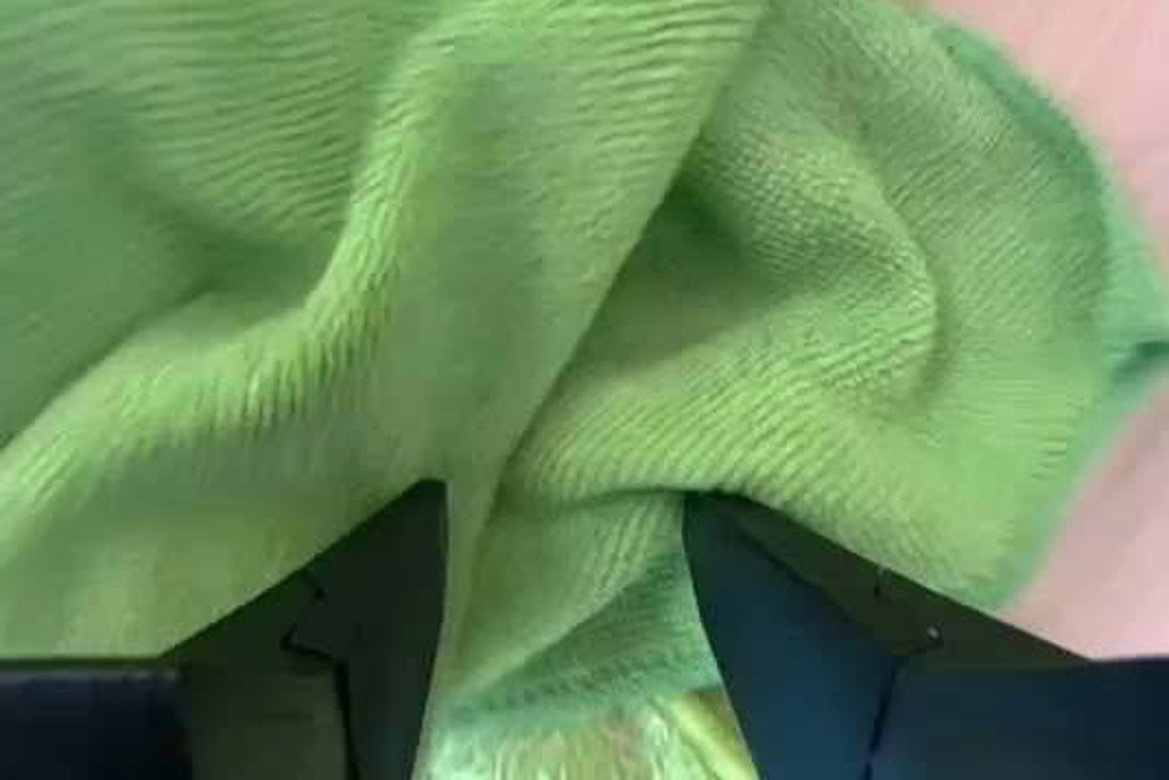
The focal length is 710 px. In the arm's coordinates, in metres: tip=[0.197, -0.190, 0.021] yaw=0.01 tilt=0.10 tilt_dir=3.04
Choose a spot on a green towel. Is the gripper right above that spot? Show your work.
Green towel: at (586, 254)
Going straight down, the gripper lands at: (578, 516)
Gap right in the picture ≈ 0.000 m
Gap up in the picture ≈ 0.040 m
Picture right, in the arm's axes = (cos(yaw), sin(yaw)) = (cos(0.01), sin(0.01)) = (1.000, 0.010)
Picture up, in the arm's axes = (-sin(yaw), cos(yaw)) = (-0.010, 1.000)
Move = gap right * picture right + gap up * picture up = 0.000 * (1.000, 0.010) + 0.040 * (-0.010, 1.000) = (0.000, 0.040) m
Target = tip + move = (0.197, -0.190) + (0.000, 0.040) = (0.197, -0.150) m
Length of the move = sqrt(0.000^2 + 0.040^2) = 0.040 m
Lined up (within 0.02 m)? 0.040 >= 0.02, so no
